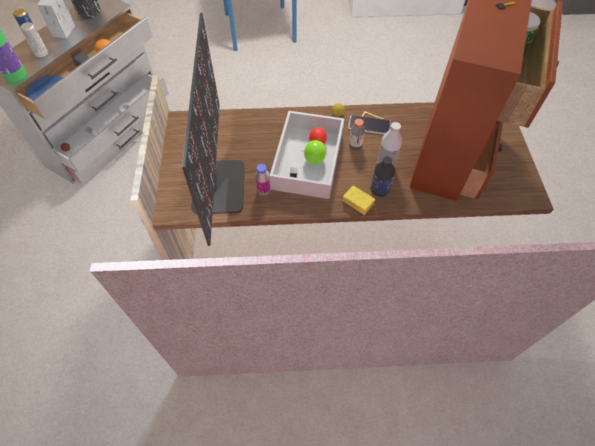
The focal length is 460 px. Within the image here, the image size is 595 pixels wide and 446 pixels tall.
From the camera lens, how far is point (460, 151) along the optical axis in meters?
1.35

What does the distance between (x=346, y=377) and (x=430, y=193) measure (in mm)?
808

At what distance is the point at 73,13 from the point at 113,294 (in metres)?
1.59

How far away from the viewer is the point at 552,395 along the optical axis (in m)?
1.80

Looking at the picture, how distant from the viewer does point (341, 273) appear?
1122mm

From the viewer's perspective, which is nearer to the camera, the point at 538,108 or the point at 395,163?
the point at 538,108

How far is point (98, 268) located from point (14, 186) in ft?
5.40

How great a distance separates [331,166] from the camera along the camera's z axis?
5.286ft

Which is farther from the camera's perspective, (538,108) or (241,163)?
(241,163)

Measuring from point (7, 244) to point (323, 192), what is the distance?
5.214 ft

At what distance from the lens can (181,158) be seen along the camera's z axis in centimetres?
163.3

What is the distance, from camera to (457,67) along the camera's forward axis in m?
1.14

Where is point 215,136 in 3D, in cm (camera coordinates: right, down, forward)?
(-26.5, -28.0, 149.5)

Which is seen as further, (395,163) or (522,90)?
(395,163)

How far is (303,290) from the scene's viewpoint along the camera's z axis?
1.19 meters

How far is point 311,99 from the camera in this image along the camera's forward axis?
2678 millimetres

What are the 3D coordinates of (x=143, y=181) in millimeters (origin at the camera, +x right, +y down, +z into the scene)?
(-469, -128, 1414)
